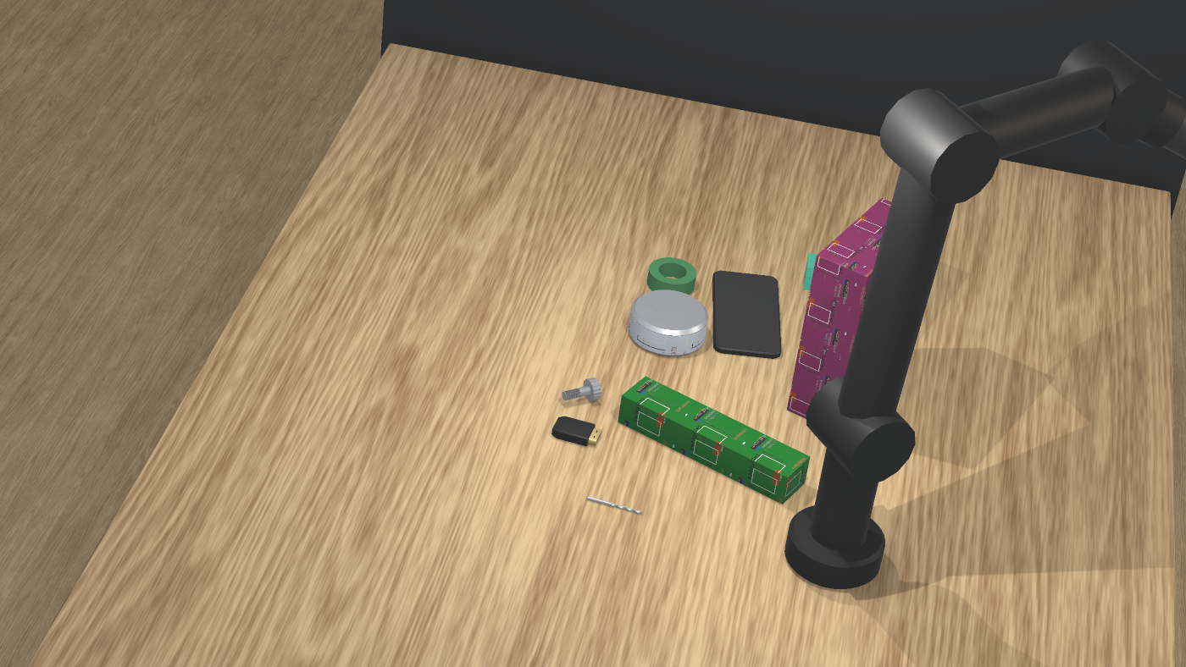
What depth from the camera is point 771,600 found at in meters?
2.255

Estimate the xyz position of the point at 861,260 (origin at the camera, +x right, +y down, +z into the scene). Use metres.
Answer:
(0.271, -0.074, 2.392)

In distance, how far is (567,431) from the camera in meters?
2.420

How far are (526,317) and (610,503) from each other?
0.325 meters

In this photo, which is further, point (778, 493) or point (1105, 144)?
point (1105, 144)

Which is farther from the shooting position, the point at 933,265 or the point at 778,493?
the point at 778,493

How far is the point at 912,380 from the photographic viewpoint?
2.576m

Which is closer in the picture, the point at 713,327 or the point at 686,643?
the point at 686,643

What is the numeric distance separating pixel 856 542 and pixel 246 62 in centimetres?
249.7

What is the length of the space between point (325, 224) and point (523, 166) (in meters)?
0.279

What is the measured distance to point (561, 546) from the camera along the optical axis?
7.504 feet

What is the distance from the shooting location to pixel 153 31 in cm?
454.2

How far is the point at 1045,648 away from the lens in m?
2.241

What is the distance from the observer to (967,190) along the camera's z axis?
2.043 m

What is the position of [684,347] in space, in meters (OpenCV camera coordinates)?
(0.099, 0.015, 2.556)

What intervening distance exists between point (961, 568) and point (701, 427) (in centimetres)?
29.7

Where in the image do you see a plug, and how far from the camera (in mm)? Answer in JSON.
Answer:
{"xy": [576, 431], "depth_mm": 2421}

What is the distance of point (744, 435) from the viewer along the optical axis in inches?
94.59
